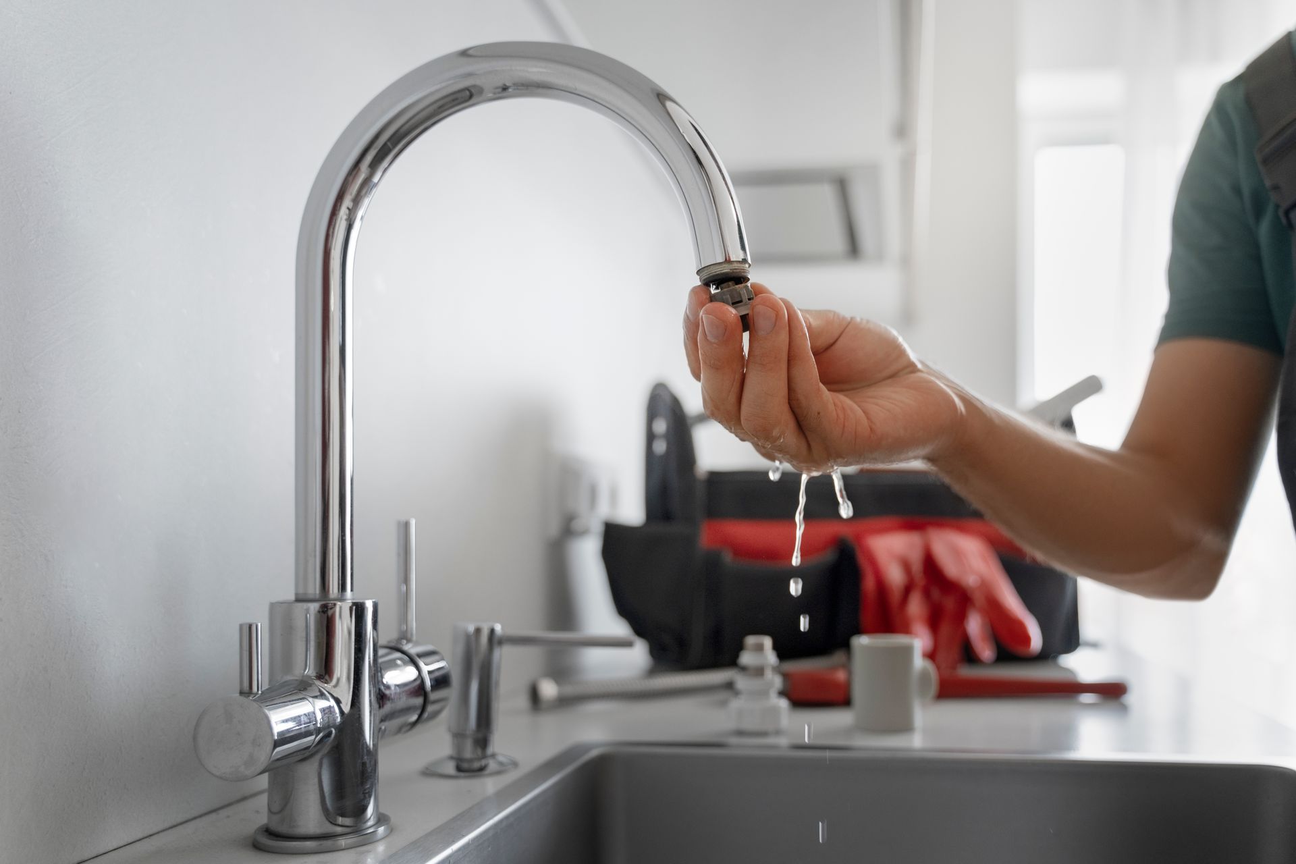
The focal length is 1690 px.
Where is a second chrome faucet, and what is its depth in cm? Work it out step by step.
Position in the image: (324, 607)
Endpoints: (259, 846), (551, 43)
Size in pixels = √((551 − 259)² + (846 − 43)²) = 854 px
Actual size ≈ 37.9 cm
Distance from the camera = focal length × actual size ÷ size in pixels = 1690 × 37.9 ÷ 854 = 75.0 cm
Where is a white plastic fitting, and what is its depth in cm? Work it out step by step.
Position in the image: (759, 690)
Endpoints: (756, 636), (760, 734)
Size in pixels = √((760 − 756)² + (734 − 636)²) = 98 px
Actual size ≈ 5.9 cm
Distance from the camera = focal length × actual size ÷ size in pixels = 1690 × 5.9 ÷ 98 = 101.7 cm
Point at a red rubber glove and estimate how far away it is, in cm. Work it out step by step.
Position in the image: (942, 595)
Endpoints: (856, 545), (1039, 640)
Size in pixels = √((1039 − 856)² + (640 − 545)²) = 206 px
Actual size ≈ 15.0 cm
Distance from the camera = focal length × actual size ÷ size in pixels = 1690 × 15.0 ÷ 206 = 123.1 cm
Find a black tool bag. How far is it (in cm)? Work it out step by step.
Position in the image: (750, 591)
Endpoints: (603, 541), (1073, 587)
Size in pixels = √((1073 − 603)² + (587 − 541)²) = 472 px
Actual size ≈ 35.2 cm
Distance from the camera = focal length × actual size ÷ size in pixels = 1690 × 35.2 ÷ 472 = 126.0 cm
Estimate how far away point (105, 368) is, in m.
0.739
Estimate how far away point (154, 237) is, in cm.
76.6
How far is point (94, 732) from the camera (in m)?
0.728
